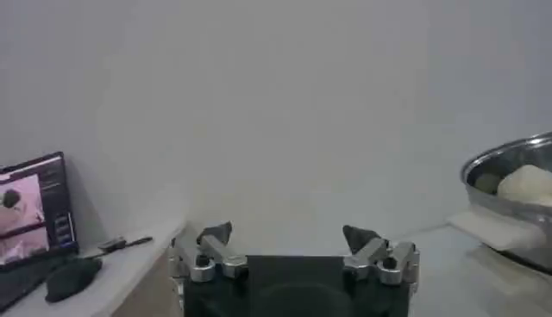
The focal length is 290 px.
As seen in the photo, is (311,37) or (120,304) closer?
(120,304)

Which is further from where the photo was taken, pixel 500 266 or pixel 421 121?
pixel 421 121

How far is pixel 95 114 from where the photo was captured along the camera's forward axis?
0.676 m

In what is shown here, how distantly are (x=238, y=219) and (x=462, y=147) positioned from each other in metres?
0.567

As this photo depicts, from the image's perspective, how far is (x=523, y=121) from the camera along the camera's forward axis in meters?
0.651

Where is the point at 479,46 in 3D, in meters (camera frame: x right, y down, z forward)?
(0.449, -0.257, 0.623)

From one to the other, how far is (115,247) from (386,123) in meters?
0.668

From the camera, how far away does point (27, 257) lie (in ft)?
2.124

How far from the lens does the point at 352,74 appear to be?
64.9cm

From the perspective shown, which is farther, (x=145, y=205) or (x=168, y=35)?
(x=145, y=205)

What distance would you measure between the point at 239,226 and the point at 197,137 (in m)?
0.240

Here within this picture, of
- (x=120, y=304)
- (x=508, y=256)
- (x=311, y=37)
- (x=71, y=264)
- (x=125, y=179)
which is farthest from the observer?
(x=125, y=179)

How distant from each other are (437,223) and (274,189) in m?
0.414

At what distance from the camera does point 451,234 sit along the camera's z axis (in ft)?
2.152

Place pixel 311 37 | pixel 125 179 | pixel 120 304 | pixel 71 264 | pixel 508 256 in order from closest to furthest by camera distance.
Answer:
pixel 508 256
pixel 120 304
pixel 71 264
pixel 311 37
pixel 125 179

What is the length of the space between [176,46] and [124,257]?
464 mm

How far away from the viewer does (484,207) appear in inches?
13.30

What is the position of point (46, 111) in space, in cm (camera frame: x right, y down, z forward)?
(-55.3, -12.2, 67.7)

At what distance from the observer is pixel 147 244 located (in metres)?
0.583

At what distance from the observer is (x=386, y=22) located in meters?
0.627

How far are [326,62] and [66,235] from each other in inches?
28.25

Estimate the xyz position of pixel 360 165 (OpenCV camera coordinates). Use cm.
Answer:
(20.1, 0.9, 68.2)

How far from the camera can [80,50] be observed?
0.655m
